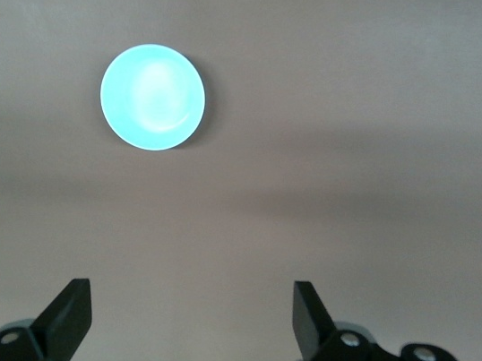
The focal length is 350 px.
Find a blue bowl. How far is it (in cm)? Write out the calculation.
Pixel: (153, 96)
Edges: (153, 44), (153, 150)
Size in the image = 150 - 44 = 106 px
Actual size ≈ 12.2 cm
Depth = focal length × actual size / size in the image = 350 × 12.2 / 106 = 40.3 cm
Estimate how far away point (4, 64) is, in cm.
42.9
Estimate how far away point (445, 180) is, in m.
0.459
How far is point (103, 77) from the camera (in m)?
0.431
